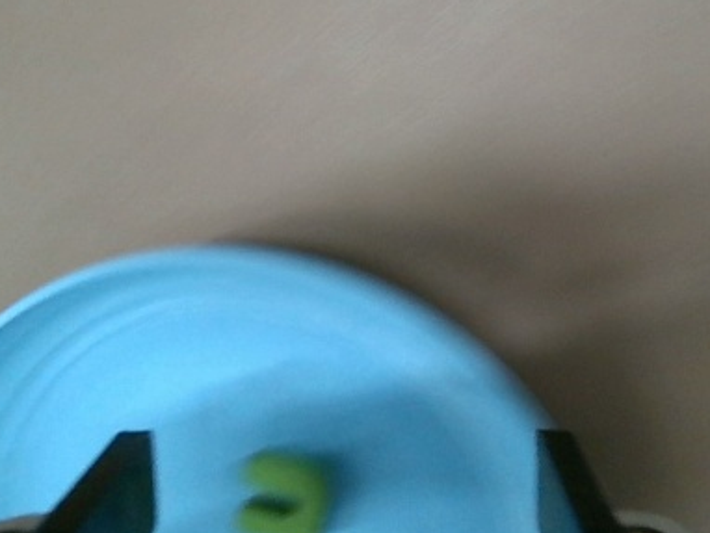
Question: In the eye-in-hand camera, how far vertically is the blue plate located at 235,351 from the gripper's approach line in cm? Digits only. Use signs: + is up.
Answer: 1.1

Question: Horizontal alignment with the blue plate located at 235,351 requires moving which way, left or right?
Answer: left

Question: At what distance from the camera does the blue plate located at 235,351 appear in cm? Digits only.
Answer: 19.9

